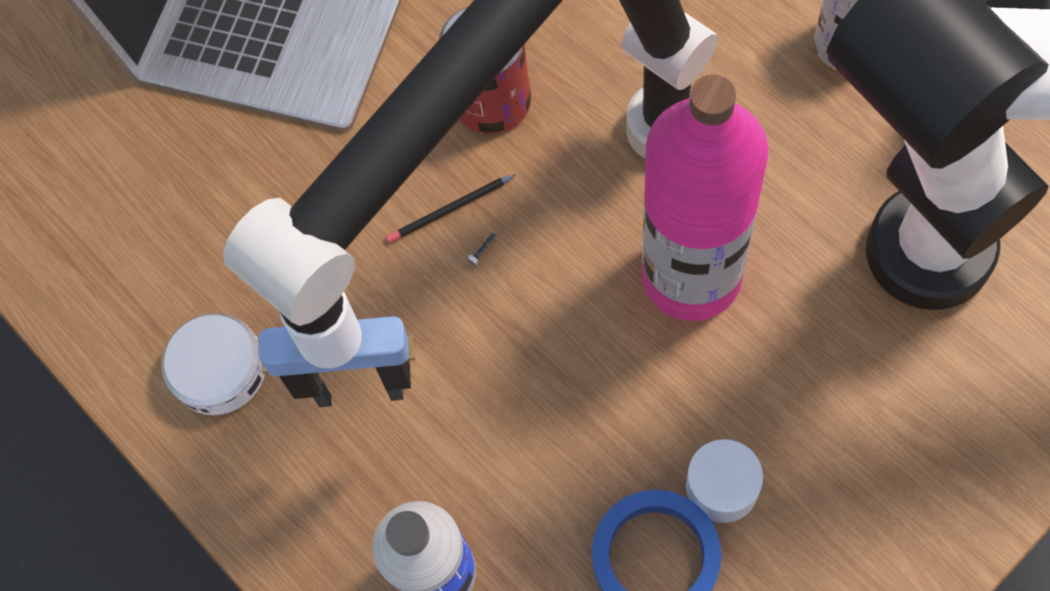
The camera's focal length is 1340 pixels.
Which is nearer to the camera, would you say: the point at <205, 400> or the bottle @ <700, 200>?
A: the bottle @ <700, 200>
B: the point at <205, 400>
-> A
How much further from the lens than the cylinder @ <724, 480> is the point at <28, 523>?
A: 2730mm
B: 697mm
C: 1732mm
D: 1099mm
-> B
i need the depth for the point at <910, 493>
A: 1095mm
B: 2104mm
C: 570mm
-> A
Roughly how far is the point at <910, 493> from the point at <28, 523> in the actual scene?
A: 783mm
B: 516mm
C: 341mm
D: 1188mm
-> D
Let me know the depth of the bolt @ <480, 250>.
A: 2148mm
B: 1194mm
-> B
The point at <977, 259> — depth?
A: 1129mm
B: 721mm
-> A
Please tell me whether the point at <167, 1> or the point at <598, 446> is farther from the camera.
A: the point at <167, 1>
B: the point at <598, 446>
-> A
